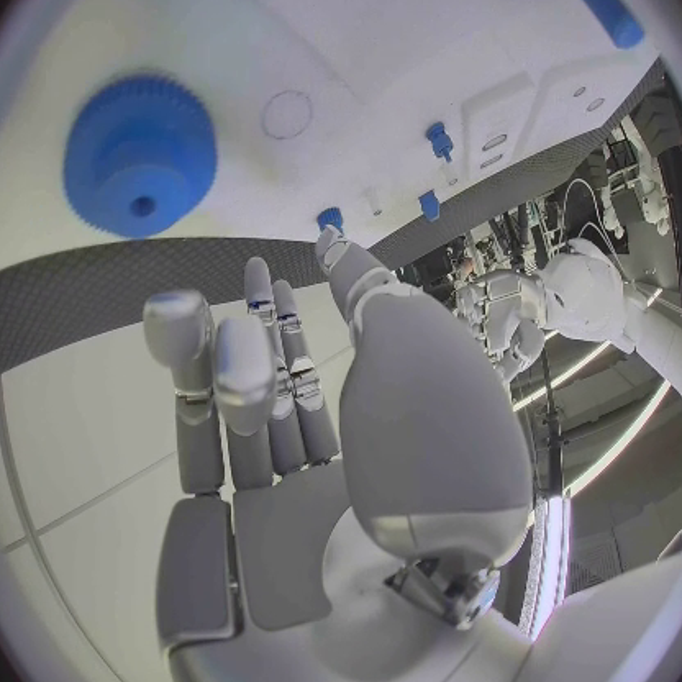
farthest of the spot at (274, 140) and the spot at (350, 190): The spot at (350, 190).
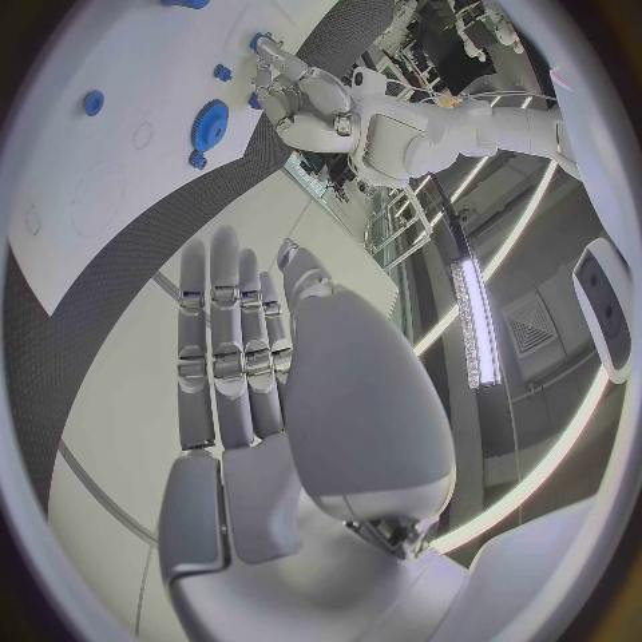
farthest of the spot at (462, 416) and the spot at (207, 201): The spot at (462, 416).
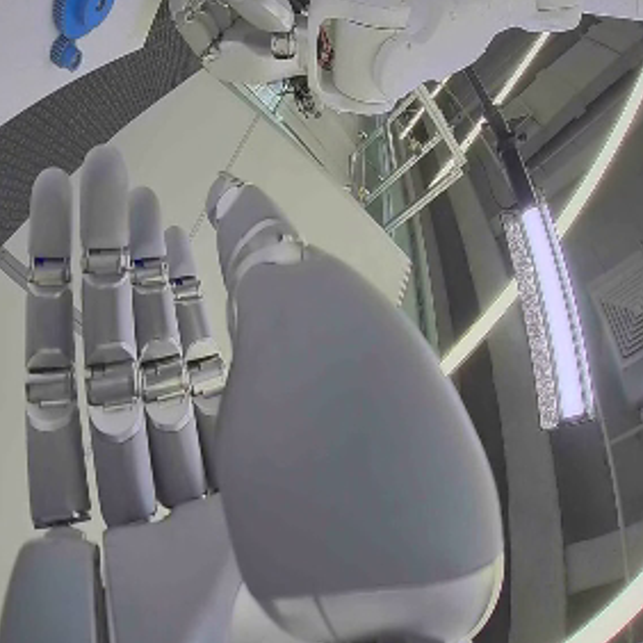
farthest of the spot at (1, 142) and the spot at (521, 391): The spot at (521, 391).
